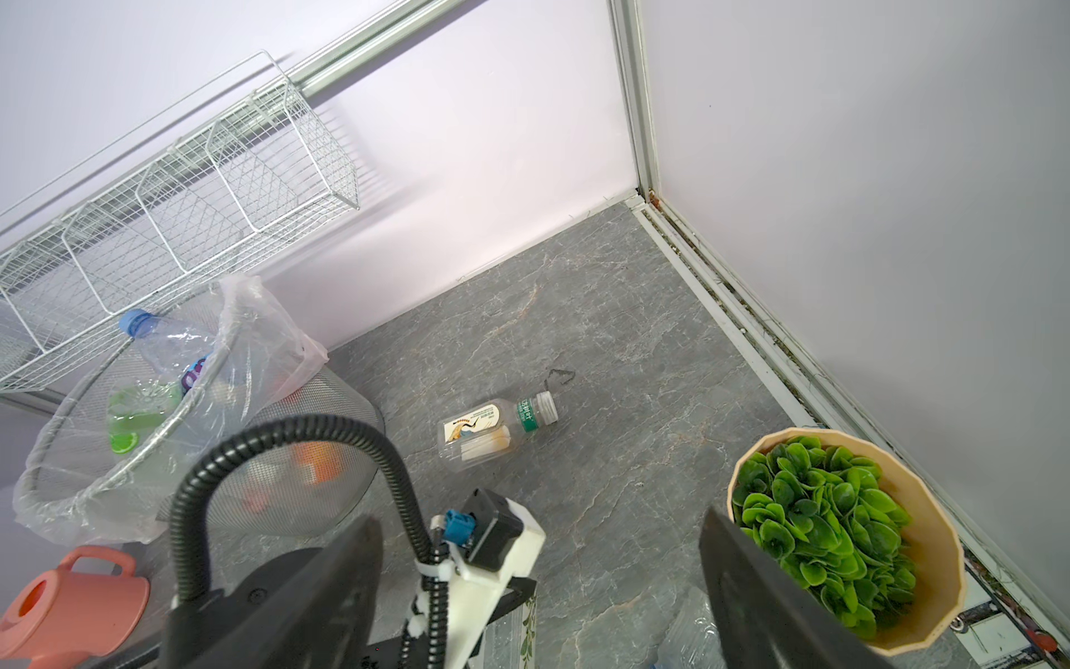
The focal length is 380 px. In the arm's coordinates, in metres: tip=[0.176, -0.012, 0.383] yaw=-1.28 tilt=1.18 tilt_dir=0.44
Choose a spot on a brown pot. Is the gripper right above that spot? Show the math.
Brown pot: at (930, 535)
Going straight down, the gripper lands at: (672, 618)
Offset right in the picture ≈ 0.191 m
Offset up in the picture ≈ 0.034 m
Picture right, in the arm's axes = (cos(yaw), sin(yaw)) = (cos(-1.28), sin(-1.28)) = (0.287, -0.958)
Picture up, in the arm's axes = (-sin(yaw), cos(yaw)) = (0.958, 0.287)
Move = offset right · picture right + offset up · picture up = 0.191 · (0.287, -0.958) + 0.034 · (0.958, 0.287) = (0.087, -0.173) m
Target = tip + move = (0.176, -0.012) + (0.087, -0.173) = (0.263, -0.185) m
Length of the move = √(0.087² + (-0.173)²) = 0.194 m
Lined up (within 0.02 m)? 0.194 ≥ 0.02, so no
